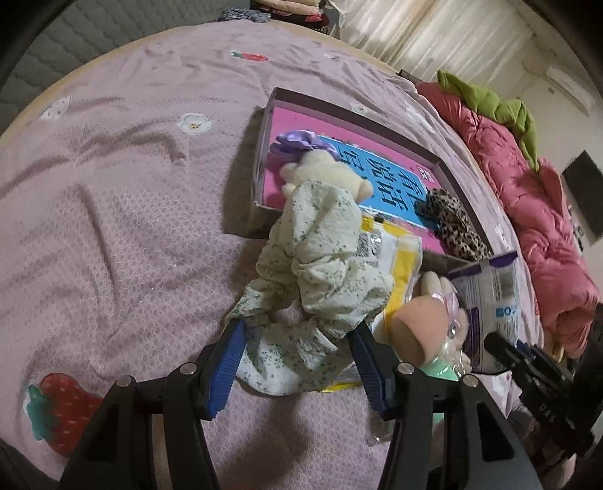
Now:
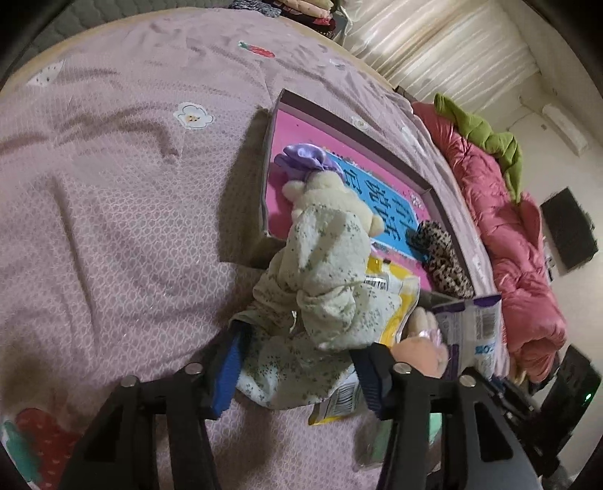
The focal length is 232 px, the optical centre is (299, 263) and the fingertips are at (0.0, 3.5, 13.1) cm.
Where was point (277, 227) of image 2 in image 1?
[274, 202]
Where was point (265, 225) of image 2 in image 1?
[256, 198]
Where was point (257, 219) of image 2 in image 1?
[250, 195]
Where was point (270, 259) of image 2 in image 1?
[268, 231]
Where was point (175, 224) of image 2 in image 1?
[183, 209]
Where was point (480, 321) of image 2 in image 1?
[497, 281]
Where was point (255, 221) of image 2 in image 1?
[249, 198]
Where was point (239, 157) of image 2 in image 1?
[240, 152]
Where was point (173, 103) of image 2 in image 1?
[175, 115]
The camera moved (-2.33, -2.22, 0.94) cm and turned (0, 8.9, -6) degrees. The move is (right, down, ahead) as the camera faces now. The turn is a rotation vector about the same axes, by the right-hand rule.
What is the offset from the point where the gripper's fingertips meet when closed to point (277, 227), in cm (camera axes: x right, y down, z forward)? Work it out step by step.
In image 1: (274, 202)
Lens distortion: small
Without the rotation = (274, 202) rotated by (0, -8.9, 6) degrees = (243, 196)
Disparity in x = 243 − 277 = -34 px
Pixels from centre = 243 − 299 = -56 px
Depth = (focal length × move right − pixels from centre × move ahead) / disparity = (232 × (-2.33) − (-56) × 0.94) / (-34) = (-540.56 − (-52.64)) / (-34) = -487.92 / (-34) = 14.4 cm
Right of the camera = (x − centre x) × depth / focal length = (277 − 299) × 14.4 / 232 = -1.4 cm
Down from the camera = (y − centre y) × depth / focal length = (227 − 263) × 14.4 / 232 = -2.2 cm
Offset = (right, down, depth) − fingertips = (-1.4, -2.2, 14.4) − (0.0, 3.5, 13.1) = (-1.4, -5.7, 1.3) cm
Is that point where the fingertips would close? no
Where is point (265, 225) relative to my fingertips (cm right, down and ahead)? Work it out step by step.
In image 1: (256, 198)
Lens distortion: small
Without the rotation = (256, 198) rotated by (0, -8.9, 6) degrees = (225, 189)
Disparity in x = 225 − 265 = -40 px
Pixels from centre = 225 − 299 = -74 px
Depth = (focal length × move right − pixels from centre × move ahead) / disparity = (232 × (-2.33) − (-74) × 0.94) / (-40) = (-540.56 − (-69.56)) / (-40) = -471 / (-40) = 11.8 cm
Right of the camera = (x − centre x) × depth / focal length = (265 − 299) × 11.8 / 232 = -1.7 cm
Down from the camera = (y − centre y) × depth / focal length = (225 − 263) × 11.8 / 232 = -1.9 cm
Offset = (right, down, depth) − fingertips = (-1.7, -1.9, 11.8) − (0.0, 3.5, 13.1) = (-1.7, -5.4, -1.3) cm
Is that point where the fingertips would close? no
